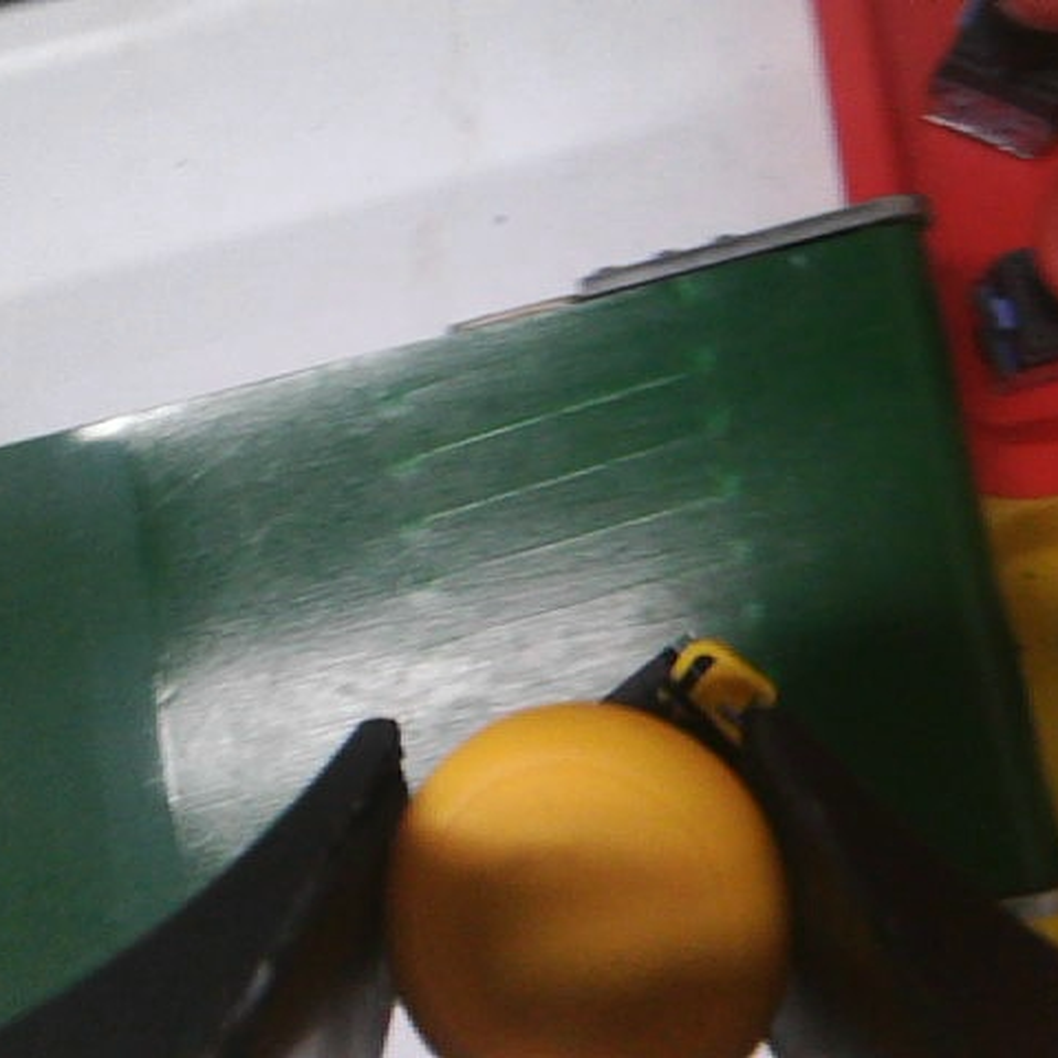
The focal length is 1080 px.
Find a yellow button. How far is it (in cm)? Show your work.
Position in the image: (587, 882)
Edge pixels: (391, 880), (783, 880)
Span in pixels = 783 − 391 = 392 px
Physical span ≈ 3.4 cm
Depth = focal length × physical span / span in pixels = 1080 × 3.4 / 392 = 9.4 cm
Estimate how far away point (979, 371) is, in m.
0.299
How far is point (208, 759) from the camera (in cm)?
25.4
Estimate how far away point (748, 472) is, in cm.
24.3
